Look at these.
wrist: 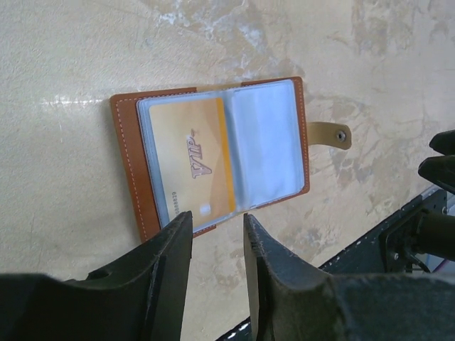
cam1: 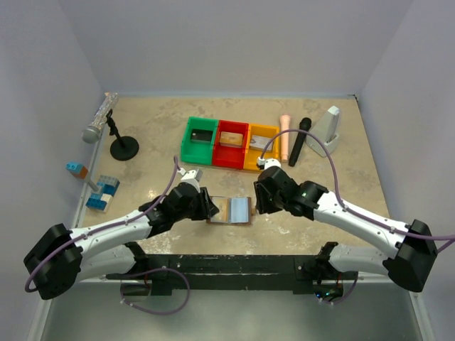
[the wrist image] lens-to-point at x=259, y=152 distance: 8.6 inches
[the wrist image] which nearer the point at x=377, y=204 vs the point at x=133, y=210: the point at x=133, y=210
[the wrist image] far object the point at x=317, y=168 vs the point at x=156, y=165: the point at x=317, y=168
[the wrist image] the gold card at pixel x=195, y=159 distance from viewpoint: 7.4 inches
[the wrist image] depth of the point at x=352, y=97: 11.9 inches
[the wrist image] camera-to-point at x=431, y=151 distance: 17.3 inches
